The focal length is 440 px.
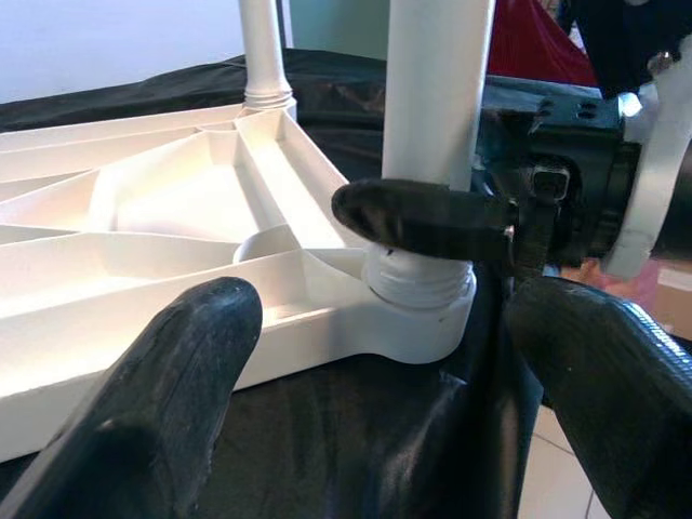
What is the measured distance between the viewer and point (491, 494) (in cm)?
17.6

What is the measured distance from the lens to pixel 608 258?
157 millimetres

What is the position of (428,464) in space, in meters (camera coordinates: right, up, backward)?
(0.030, -0.081, -0.172)

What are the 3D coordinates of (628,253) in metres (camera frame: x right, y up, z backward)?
(0.094, 0.001, -0.150)

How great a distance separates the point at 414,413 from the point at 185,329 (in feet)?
0.438

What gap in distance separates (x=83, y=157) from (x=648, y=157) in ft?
1.237

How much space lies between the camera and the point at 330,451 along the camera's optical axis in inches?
6.60

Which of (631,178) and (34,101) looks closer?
(631,178)

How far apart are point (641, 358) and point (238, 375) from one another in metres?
0.071

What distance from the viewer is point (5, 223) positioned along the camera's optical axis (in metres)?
0.265

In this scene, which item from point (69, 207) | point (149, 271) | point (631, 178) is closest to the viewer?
point (631, 178)

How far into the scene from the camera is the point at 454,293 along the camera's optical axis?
187 mm

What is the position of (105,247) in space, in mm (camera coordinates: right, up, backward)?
(-135, 5, -241)

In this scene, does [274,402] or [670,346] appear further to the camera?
[274,402]

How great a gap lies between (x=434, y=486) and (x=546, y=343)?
10.9cm

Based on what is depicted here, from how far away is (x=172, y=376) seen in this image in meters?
0.063

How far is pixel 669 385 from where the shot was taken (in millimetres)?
60

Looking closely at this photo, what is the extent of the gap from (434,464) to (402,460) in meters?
0.014

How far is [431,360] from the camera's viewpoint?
20.3 cm

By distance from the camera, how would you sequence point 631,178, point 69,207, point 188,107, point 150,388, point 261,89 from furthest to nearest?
point 188,107, point 261,89, point 69,207, point 631,178, point 150,388

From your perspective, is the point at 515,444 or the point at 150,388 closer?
the point at 150,388

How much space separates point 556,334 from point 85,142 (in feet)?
1.281

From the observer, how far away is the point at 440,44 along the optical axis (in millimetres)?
138
